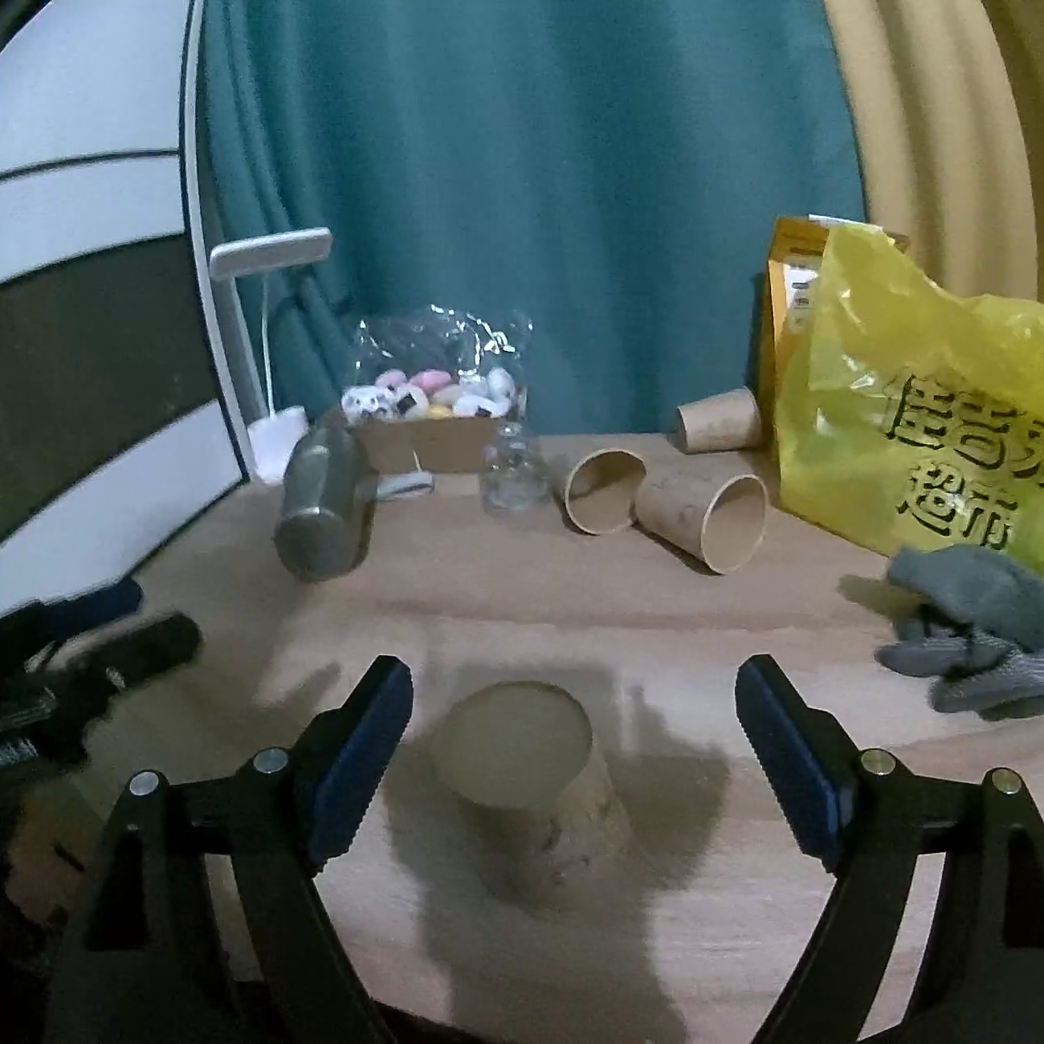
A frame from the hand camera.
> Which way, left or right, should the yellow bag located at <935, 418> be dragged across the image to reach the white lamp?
left
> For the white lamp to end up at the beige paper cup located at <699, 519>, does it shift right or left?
right
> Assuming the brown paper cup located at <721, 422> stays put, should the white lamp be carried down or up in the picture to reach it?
down
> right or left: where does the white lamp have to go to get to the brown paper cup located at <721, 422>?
right
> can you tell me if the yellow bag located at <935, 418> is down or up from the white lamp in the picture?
down
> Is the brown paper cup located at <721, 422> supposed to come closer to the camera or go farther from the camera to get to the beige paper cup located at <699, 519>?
closer
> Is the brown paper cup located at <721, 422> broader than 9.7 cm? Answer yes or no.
no
